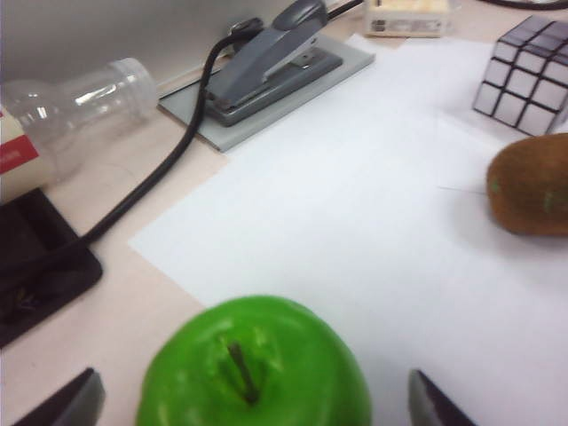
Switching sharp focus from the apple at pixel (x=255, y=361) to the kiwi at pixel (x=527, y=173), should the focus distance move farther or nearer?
farther
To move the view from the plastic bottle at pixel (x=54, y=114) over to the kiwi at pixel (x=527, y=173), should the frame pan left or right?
right
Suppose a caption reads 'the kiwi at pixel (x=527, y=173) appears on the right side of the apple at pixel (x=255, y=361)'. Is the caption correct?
yes
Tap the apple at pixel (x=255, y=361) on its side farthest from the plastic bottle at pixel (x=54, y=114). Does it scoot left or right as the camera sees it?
left
